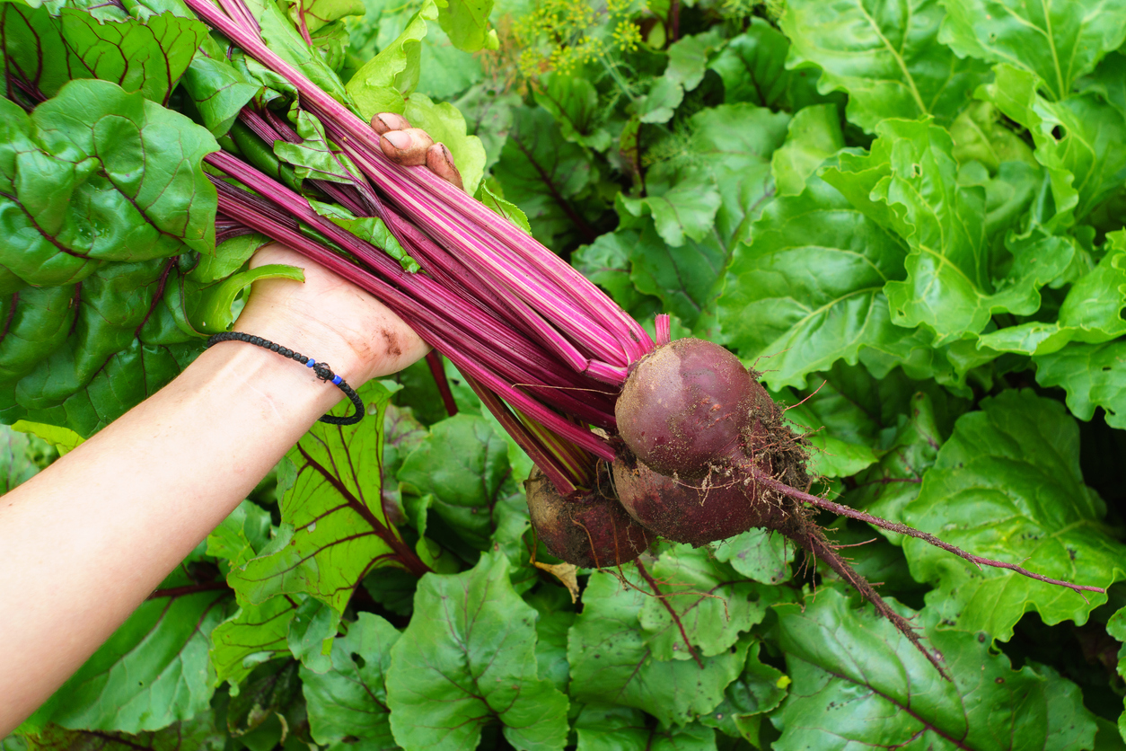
1. Find the distance between the beet root @ (699, 505) and the camera.
[A] 26.2 inches [B] 6.8 inches [C] 13.3 inches
[C]
2. Say which is more distant from the camera: the veined green leaf @ (328, 516) or the black beaded bracelet.
[A] the veined green leaf [B] the black beaded bracelet
[A]
3. Give the depth of the spot at (84, 189) relative to the camera.
[A] 20.1 inches [B] 62.8 inches [C] 35.5 inches [D] 11.4 inches
[D]
4. what is distance of the spot at (139, 75) to the camera
[A] 6.1 inches [B] 11.6 inches
[B]
5. Given the spot at (718, 624) and the spot at (189, 196), return the one farther from the camera.
[A] the spot at (189, 196) [B] the spot at (718, 624)
[B]
6. Could you tell me how far apart the spot at (139, 75) and the spot at (84, 189) really are?
[A] 1.0 inches [B] 0.6 inches [C] 0.4 inches [D] 1.8 inches
[D]
